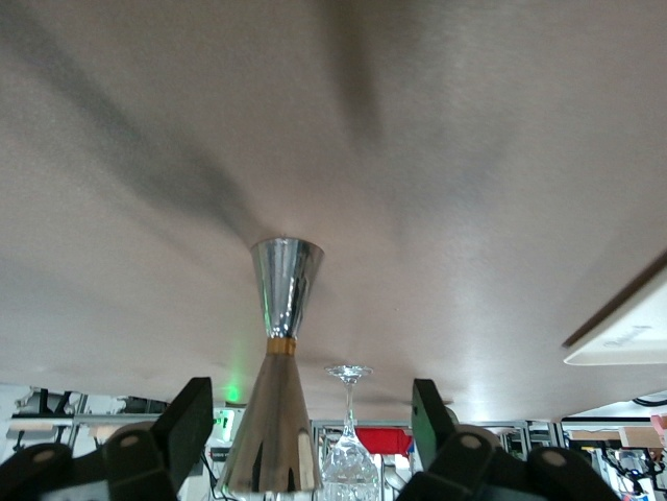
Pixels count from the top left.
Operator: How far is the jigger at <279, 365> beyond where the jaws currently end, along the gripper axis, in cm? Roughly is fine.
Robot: 3 cm.
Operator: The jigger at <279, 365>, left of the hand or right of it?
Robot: Left.
